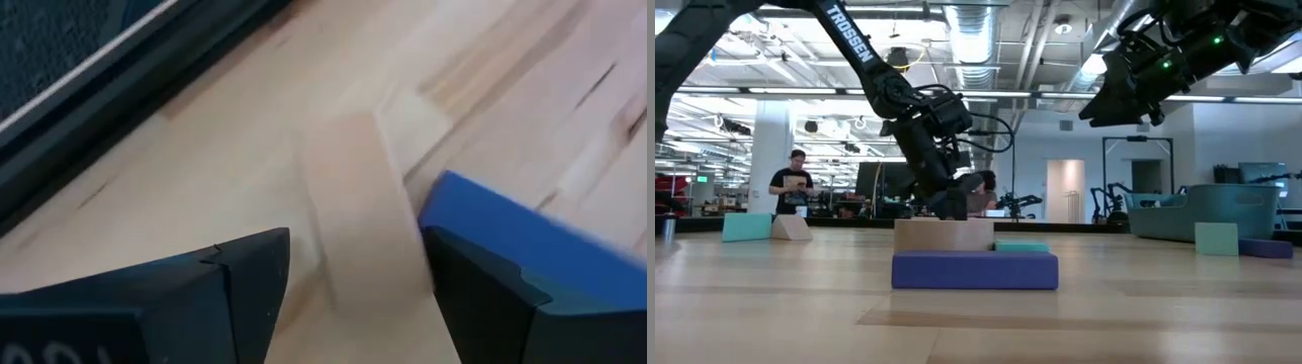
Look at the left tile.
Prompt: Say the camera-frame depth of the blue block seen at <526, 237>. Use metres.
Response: 0.107 metres.

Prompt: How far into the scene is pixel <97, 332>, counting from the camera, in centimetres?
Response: 3.6 centimetres.

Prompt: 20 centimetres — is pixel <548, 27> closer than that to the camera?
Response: Yes.

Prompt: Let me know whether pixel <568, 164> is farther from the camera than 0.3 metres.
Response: No.

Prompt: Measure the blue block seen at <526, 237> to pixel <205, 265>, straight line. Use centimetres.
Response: 10.0 centimetres.

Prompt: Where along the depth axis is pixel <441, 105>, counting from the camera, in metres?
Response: 0.136 metres.

